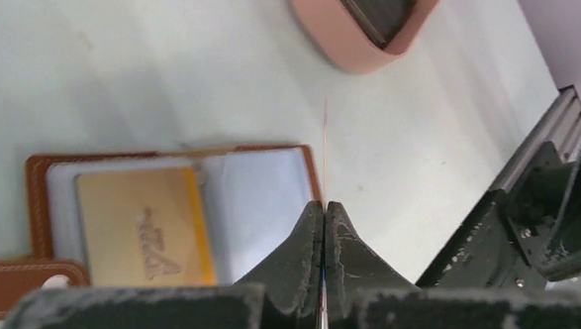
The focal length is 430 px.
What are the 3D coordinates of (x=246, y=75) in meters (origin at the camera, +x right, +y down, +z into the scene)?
(-0.027, -0.057, 0.277)

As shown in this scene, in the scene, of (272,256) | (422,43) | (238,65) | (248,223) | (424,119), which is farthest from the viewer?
(422,43)

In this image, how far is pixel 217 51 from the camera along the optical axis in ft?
0.878

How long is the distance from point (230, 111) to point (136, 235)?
0.096 metres

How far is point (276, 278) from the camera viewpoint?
3.23 inches

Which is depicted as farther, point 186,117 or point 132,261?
point 186,117

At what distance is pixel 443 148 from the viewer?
1.295 feet

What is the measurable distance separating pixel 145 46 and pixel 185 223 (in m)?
0.102

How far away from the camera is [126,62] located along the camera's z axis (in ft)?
0.759

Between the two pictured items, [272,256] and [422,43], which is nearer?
[272,256]

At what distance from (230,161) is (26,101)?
97mm

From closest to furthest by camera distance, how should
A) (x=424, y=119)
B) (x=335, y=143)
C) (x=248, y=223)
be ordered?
(x=248, y=223)
(x=335, y=143)
(x=424, y=119)

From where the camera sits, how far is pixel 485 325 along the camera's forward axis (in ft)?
0.100

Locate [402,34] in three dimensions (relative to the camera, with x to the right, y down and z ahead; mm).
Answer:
(98, -114, 362)

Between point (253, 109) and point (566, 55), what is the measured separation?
0.638m

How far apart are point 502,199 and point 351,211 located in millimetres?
218

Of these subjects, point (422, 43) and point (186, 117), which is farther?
point (422, 43)

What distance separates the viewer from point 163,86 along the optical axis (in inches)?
9.49

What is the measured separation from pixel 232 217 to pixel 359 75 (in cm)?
17.5

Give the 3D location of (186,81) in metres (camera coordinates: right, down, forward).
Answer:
(-0.059, -0.048, 0.250)

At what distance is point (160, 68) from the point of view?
9.55 inches

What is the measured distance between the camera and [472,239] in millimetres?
381

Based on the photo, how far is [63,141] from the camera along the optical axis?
0.205m
